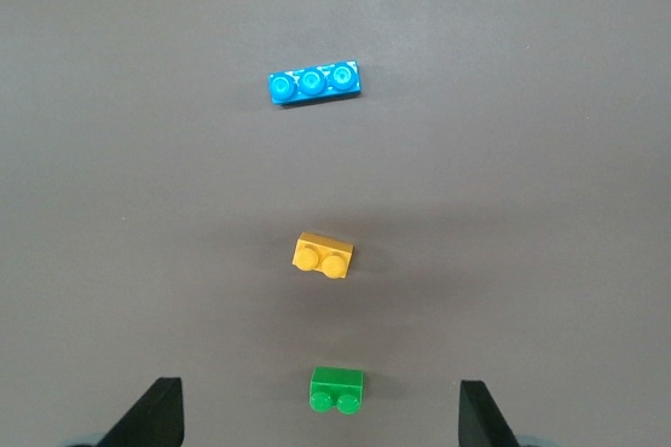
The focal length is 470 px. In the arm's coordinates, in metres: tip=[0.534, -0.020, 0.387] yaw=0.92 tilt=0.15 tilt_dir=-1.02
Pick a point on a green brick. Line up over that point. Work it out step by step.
Green brick: at (334, 388)
Where the gripper would land: (362, 191)
Error right in the image ≈ -0.036 m
Error up in the image ≈ -0.232 m
Image right, in the arm's axes = (cos(yaw), sin(yaw)) = (cos(0.92), sin(0.92)) = (0.606, 0.796)
Image up, in the arm's axes = (-sin(yaw), cos(yaw)) = (-0.796, 0.606)
Move = error right × image right + error up × image up = -0.036 × (0.606, 0.796) + (-0.232) × (-0.796, 0.606) = (0.163, -0.169) m
New position = tip + move = (0.534, -0.020) + (0.163, -0.169) = (0.697, -0.189) m
Distance to move = √(0.163² + (-0.169)²) = 0.235 m
Lined up before the move (within 0.02 m)? 0.235 ≥ 0.02, so no
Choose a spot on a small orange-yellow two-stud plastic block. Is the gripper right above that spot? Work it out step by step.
Small orange-yellow two-stud plastic block: at (323, 255)
Where the gripper would land: (362, 191)
Error right in the image ≈ -0.043 m
Error up in the image ≈ -0.064 m
Image right, in the arm's axes = (cos(yaw), sin(yaw)) = (cos(0.92), sin(0.92)) = (0.606, 0.796)
Image up, in the arm's axes = (-sin(yaw), cos(yaw)) = (-0.796, 0.606)
Move = error right × image right + error up × image up = -0.043 × (0.606, 0.796) + (-0.064) × (-0.796, 0.606) = (0.025, -0.073) m
New position = tip + move = (0.534, -0.020) + (0.025, -0.073) = (0.559, -0.093) m
Distance to move = √(0.025² + (-0.073)²) = 0.077 m
Lined up (within 0.02 m)? 0.077 ≥ 0.02, so no
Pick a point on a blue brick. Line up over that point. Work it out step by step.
Blue brick: at (337, 80)
Where the gripper would land: (362, 191)
Error right in the image ≈ -0.021 m
Error up in the image ≈ 0.123 m
Image right, in the arm's axes = (cos(yaw), sin(yaw)) = (cos(0.92), sin(0.92)) = (0.606, 0.796)
Image up, in the arm's axes = (-sin(yaw), cos(yaw)) = (-0.796, 0.606)
Move = error right × image right + error up × image up = -0.021 × (0.606, 0.796) + 0.123 × (-0.796, 0.606) = (-0.111, 0.058) m
New position = tip + move = (0.534, -0.020) + (-0.111, 0.058) = (0.423, 0.038) m
Distance to move = √((-0.111)² + 0.058²) = 0.125 m
Lined up before the move (within 0.02 m)? 0.125 ≥ 0.02, so no
